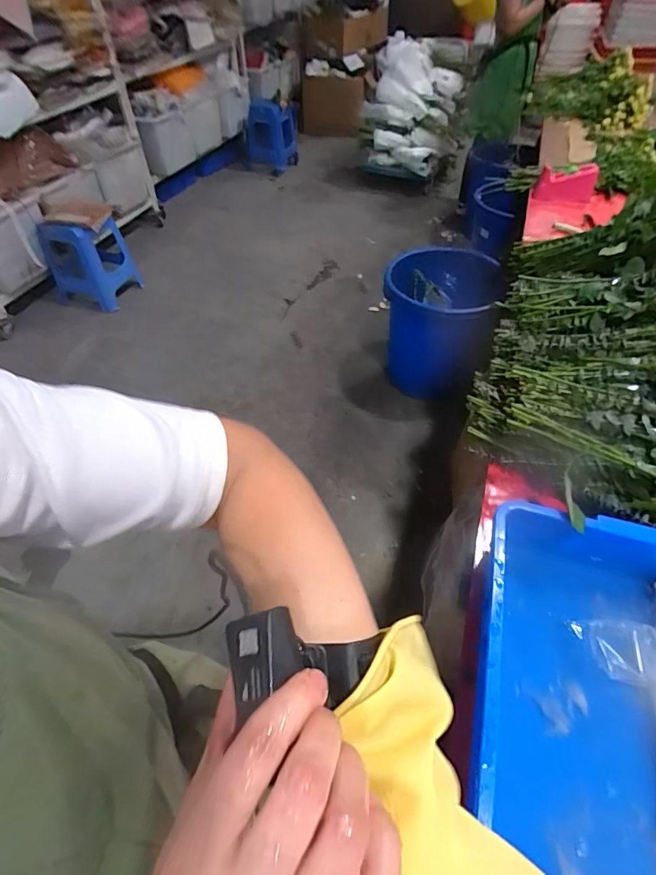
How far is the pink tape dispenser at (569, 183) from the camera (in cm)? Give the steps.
Opposite edges: (534, 186), (595, 185)
True size ≈ 22.1 cm
Size in the image = √((595 − 534)² + (186 − 185)²) = 61 px
Focal length ≈ 430 px
Depth = focal length × true size / size in the image = 430 × 22.1 / 61 = 155.8 cm
